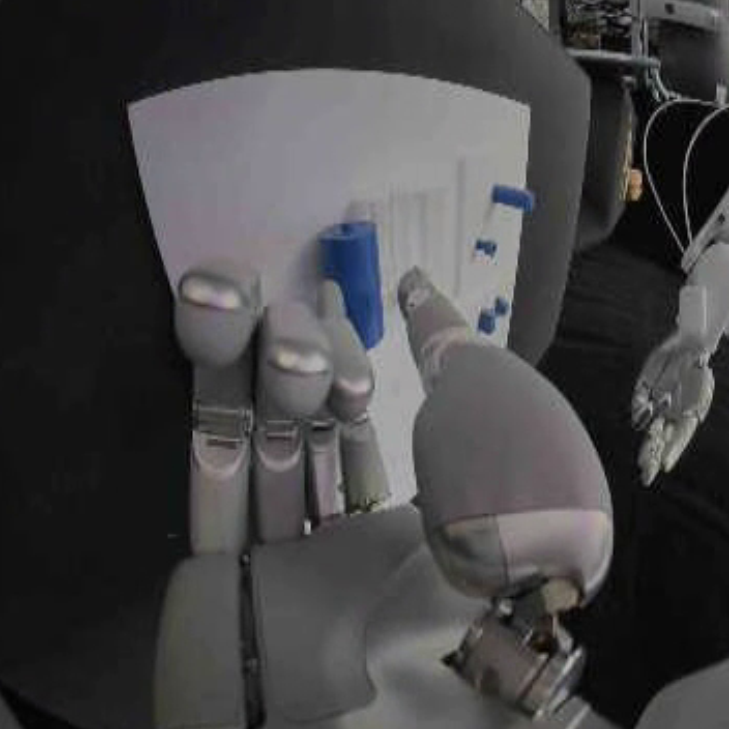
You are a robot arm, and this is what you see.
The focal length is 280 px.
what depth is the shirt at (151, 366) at Not in this picture
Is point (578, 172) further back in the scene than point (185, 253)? Yep
